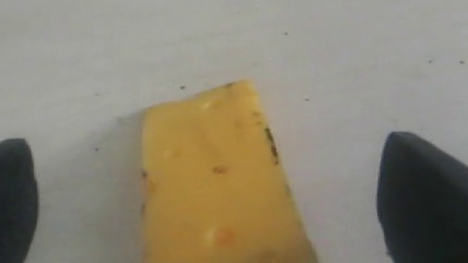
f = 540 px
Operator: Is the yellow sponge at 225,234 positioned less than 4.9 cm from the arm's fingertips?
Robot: Yes.
